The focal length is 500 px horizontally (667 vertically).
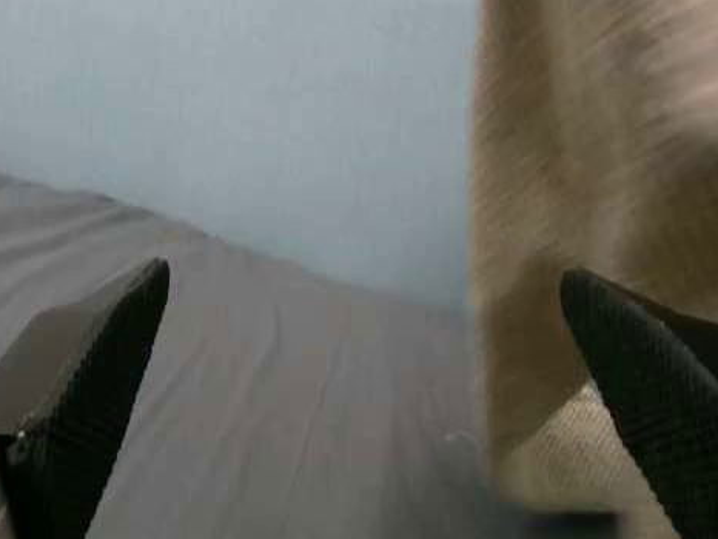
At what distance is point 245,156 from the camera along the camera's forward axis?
29.77 inches

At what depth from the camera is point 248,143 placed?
75.1cm

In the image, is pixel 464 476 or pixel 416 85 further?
pixel 416 85

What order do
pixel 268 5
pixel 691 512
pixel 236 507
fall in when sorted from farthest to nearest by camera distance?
1. pixel 268 5
2. pixel 236 507
3. pixel 691 512

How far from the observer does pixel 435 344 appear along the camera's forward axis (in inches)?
23.71

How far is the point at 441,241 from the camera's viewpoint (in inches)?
29.69

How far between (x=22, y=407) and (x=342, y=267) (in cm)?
71.1

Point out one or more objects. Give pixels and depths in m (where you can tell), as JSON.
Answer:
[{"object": "hanging garment", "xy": [635, 173]}, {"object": "dark seat cushion", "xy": [219, 421], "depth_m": 0.431}]

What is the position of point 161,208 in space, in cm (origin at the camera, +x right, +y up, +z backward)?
(-32.7, 7.5, -80.1)

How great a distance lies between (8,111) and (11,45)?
8.4 cm

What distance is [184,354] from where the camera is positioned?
48.9 cm

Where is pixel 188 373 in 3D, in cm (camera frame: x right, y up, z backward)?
(-16.5, -7.6, -47.1)

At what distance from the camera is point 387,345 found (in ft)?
1.897

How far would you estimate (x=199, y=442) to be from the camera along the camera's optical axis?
405 millimetres

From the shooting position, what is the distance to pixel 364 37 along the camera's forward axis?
689mm

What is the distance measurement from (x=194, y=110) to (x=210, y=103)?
27 millimetres

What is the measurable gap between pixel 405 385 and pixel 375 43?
36.4cm

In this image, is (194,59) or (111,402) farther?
(194,59)
